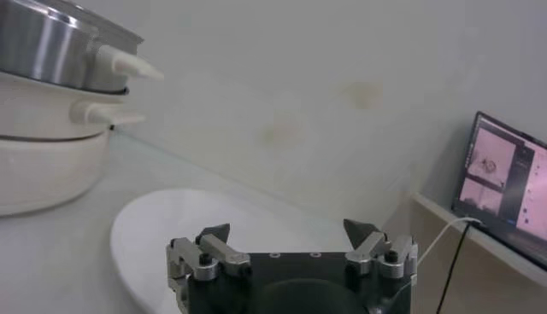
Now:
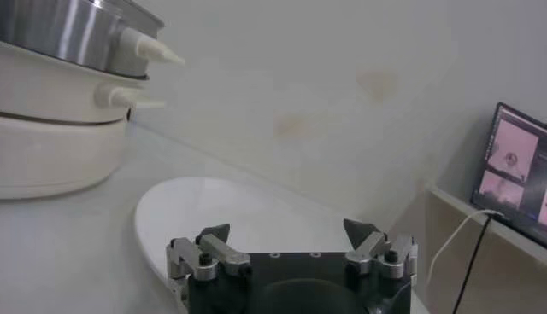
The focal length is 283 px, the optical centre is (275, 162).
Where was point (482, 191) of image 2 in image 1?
[462, 198]
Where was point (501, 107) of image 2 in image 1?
[480, 117]
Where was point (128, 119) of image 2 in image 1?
[111, 130]
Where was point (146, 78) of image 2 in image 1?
[126, 92]
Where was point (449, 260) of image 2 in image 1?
[431, 267]
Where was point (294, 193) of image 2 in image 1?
[280, 201]
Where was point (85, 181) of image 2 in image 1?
[63, 196]
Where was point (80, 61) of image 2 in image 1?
[56, 81]
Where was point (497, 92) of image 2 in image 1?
[475, 102]
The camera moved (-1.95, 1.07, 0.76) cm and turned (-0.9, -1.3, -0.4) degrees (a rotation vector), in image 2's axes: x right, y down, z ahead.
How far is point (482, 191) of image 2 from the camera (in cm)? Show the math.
Same point in image 1: (462, 198)
Lens distortion: small
Corrected for the turn = (462, 198) rotated by (0.9, 1.3, 0.4) degrees = (471, 195)
Shift in x = 471 - 482 = -11 px
Pixels from centre = 471 - 275 = 196 px
Depth = (focal length × move right - pixels from centre × move ahead) / shift = (283 × (-1.95) - 196 × 0.76) / (-11) = (-551.85 - 148.96) / (-11) = -700.81 / (-11) = 63.7 cm
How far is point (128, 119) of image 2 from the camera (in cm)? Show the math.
Same point in image 1: (111, 130)
Lens distortion: small
Corrected for the turn = (111, 130) rotated by (0.9, 1.3, 0.4) degrees = (119, 125)
Shift in x = 119 - 128 = -9 px, too small to triangulate
Estimated depth ≈ 65.8 cm
